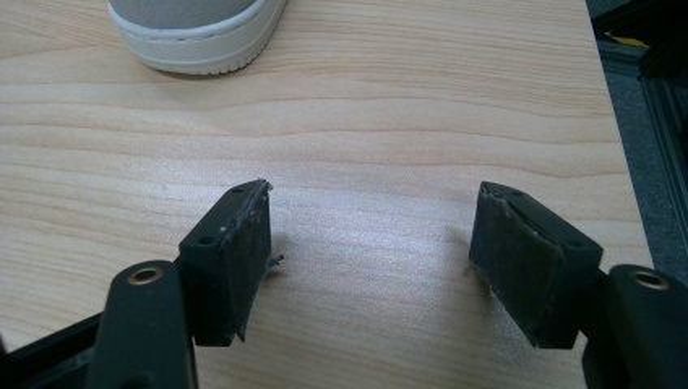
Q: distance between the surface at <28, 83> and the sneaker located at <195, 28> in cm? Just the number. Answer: 7.9
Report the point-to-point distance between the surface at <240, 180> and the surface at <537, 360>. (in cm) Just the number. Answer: 10.2
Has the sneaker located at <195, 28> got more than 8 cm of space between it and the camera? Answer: yes
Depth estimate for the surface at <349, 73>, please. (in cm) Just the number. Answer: 14.3
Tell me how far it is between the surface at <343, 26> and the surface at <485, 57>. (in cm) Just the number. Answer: 6.3
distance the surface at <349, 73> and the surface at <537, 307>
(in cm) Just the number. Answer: 10.9
